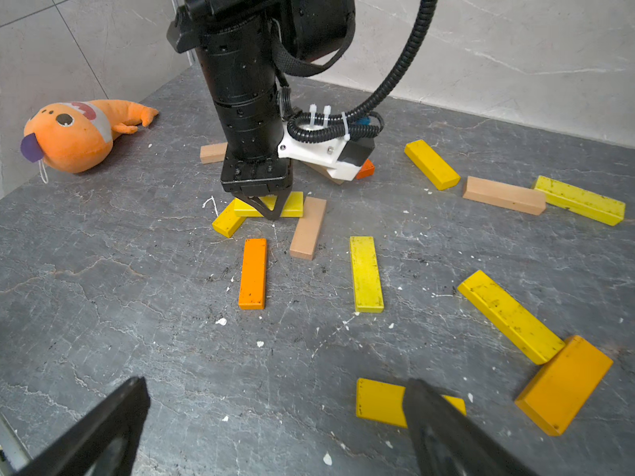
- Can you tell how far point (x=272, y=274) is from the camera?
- approximately 33.3 cm
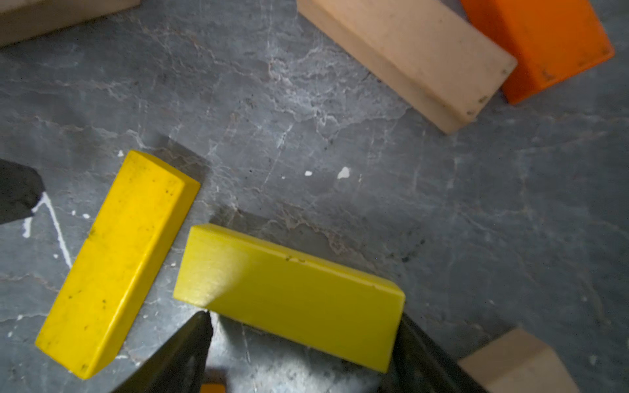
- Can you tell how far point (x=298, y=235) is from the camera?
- approximately 10.0 cm
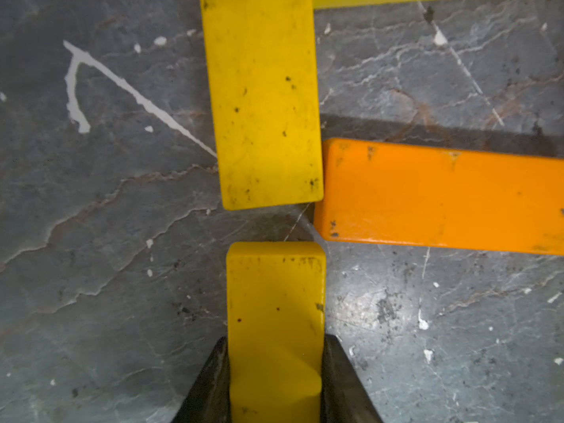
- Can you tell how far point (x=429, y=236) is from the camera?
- approximately 8.1 cm
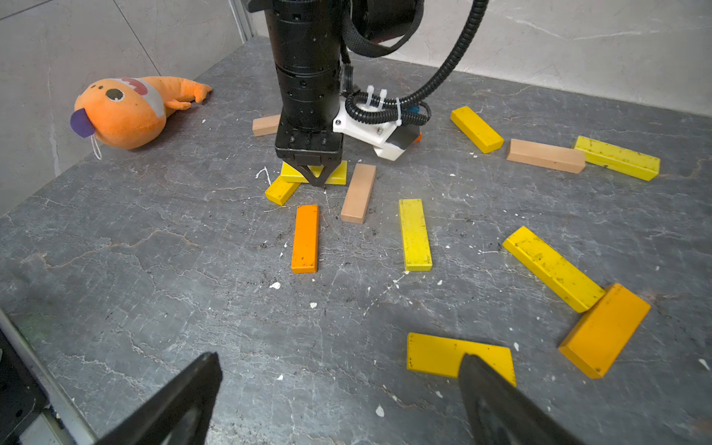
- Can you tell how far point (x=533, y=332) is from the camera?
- approximately 24.7 cm
